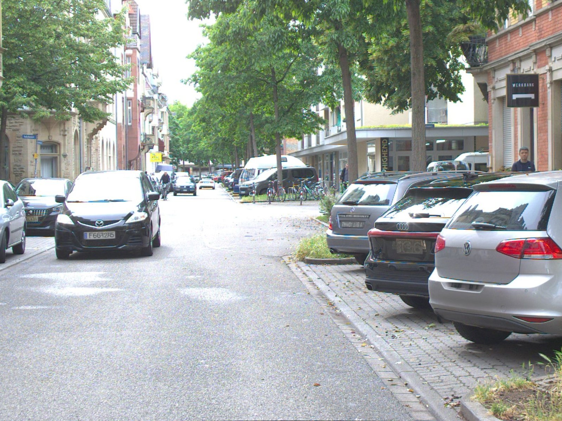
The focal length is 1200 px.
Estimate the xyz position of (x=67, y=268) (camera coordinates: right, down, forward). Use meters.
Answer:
(-3.47, 0.93, 19.58)

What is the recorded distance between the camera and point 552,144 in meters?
28.9

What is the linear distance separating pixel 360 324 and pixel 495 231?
3.08 meters

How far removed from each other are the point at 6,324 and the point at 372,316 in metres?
3.78

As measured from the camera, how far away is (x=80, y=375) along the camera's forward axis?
9122 millimetres

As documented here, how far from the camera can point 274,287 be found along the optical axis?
1605 cm

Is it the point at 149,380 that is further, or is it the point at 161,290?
the point at 161,290

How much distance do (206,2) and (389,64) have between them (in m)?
11.7

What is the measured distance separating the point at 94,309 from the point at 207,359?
3.82 meters

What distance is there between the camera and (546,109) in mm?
29736

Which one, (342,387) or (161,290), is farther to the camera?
(161,290)

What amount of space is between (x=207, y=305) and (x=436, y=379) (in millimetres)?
5435

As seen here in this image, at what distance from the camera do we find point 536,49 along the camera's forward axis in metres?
30.1

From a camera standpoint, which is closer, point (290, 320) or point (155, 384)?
point (155, 384)

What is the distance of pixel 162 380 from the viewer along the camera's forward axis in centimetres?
896

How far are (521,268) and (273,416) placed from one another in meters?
2.40

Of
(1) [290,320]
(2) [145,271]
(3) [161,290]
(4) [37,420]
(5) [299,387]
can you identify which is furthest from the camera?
(2) [145,271]

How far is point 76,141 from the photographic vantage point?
60.2 m

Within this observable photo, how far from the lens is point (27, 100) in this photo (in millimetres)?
47379

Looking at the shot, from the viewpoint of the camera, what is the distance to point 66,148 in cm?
6025

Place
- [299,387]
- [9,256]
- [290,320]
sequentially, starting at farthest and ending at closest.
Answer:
[9,256] > [290,320] > [299,387]

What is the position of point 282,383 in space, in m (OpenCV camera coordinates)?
(0.01, 1.27, 8.89)

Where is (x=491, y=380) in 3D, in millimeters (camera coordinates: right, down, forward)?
(1443, 1160, 8235)
